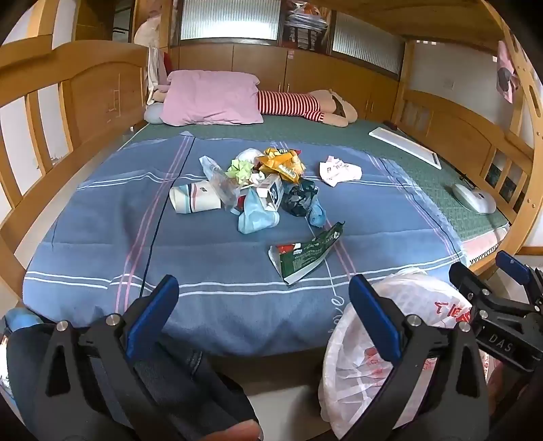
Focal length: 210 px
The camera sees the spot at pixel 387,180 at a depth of 59.8 centimetres.
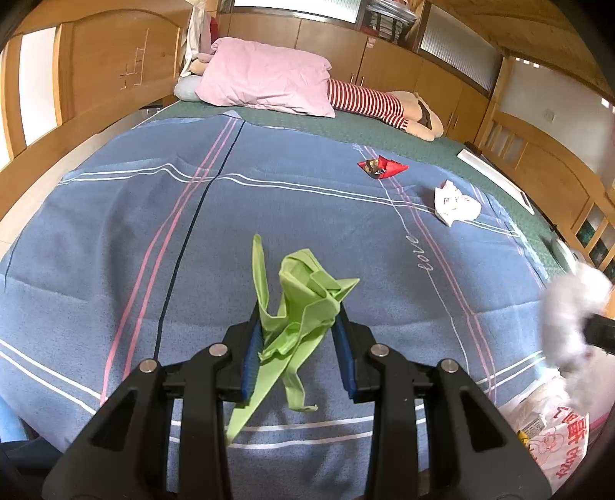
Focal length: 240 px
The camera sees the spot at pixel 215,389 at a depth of 6.0 centimetres.
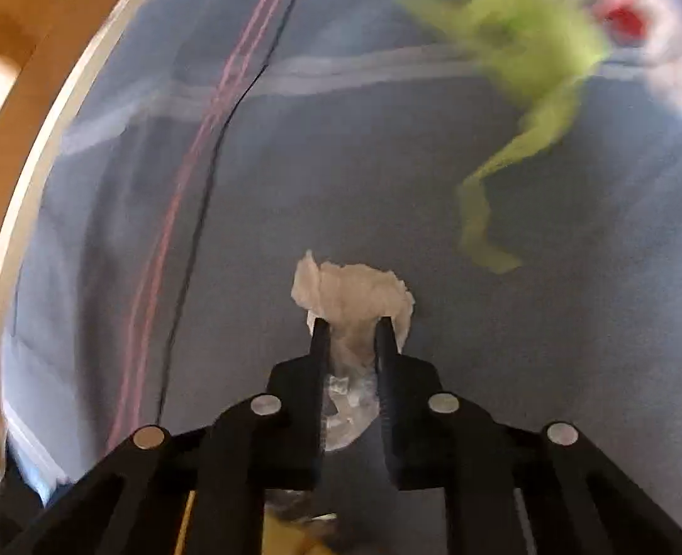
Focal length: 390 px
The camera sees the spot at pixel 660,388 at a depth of 9.8 centimetres.
